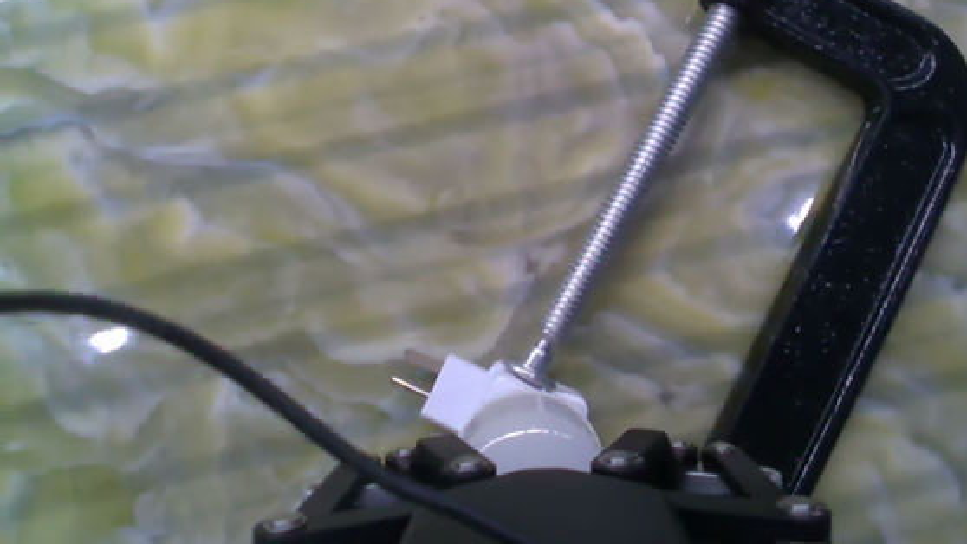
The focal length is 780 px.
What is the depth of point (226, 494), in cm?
33.3
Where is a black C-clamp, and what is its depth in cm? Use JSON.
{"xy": [853, 33], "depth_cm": 33.7}
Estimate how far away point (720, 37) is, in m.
0.33
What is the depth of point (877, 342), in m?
0.33
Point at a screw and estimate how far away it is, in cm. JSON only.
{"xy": [721, 23], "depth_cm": 32.8}
